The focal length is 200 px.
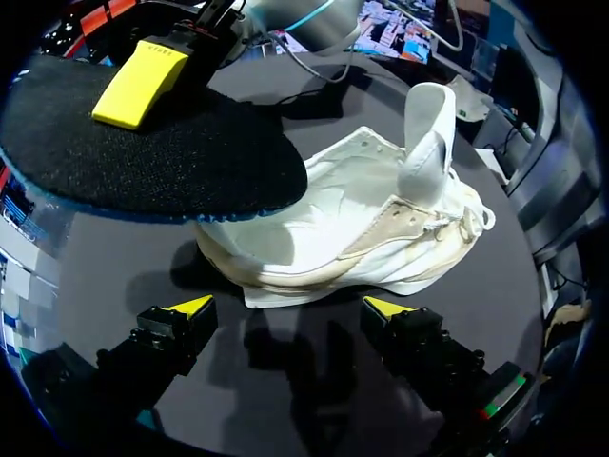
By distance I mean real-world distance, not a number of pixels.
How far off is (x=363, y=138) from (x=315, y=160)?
0.123 ft

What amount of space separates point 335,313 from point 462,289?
0.156 meters

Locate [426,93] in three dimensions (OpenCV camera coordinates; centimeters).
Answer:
(6.8, -7.1, 7.3)

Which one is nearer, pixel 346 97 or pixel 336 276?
pixel 336 276

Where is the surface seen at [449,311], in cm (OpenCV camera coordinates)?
(16.5, 9.1, 15.8)

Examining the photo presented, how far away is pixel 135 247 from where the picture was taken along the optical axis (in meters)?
0.221

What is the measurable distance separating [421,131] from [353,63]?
2.179 ft

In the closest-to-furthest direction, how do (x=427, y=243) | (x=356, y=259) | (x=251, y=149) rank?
(x=251, y=149) → (x=356, y=259) → (x=427, y=243)

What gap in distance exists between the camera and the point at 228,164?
6.5 cm

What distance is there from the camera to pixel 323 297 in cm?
18.3

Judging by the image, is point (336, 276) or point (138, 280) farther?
point (138, 280)

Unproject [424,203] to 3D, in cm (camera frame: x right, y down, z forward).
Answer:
(7.3, -1.4, 9.9)

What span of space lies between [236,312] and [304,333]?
2.70 inches

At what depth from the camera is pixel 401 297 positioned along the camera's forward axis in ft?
0.574

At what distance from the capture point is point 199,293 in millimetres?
190

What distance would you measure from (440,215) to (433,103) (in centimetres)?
7.3

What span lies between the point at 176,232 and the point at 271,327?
16.7cm

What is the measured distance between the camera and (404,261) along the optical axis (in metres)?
0.131

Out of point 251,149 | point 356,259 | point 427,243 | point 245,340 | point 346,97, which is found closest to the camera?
point 251,149

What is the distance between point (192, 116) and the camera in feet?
0.209

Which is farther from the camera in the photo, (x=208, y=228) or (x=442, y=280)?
(x=442, y=280)

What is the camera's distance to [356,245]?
105 millimetres

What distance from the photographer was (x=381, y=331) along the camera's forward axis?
0.264 feet
